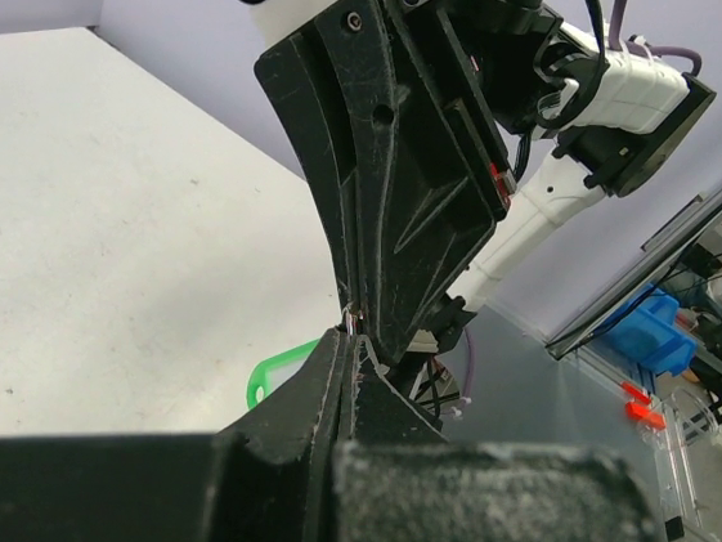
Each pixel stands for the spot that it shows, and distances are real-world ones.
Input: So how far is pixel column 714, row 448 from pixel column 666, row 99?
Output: About 2.871 m, straight-line.
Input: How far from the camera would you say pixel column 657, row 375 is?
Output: 1.080 m or so.
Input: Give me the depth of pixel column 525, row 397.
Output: Roughly 0.769 m from the viewpoint.
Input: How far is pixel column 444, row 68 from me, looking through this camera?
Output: Close to 0.191 m.
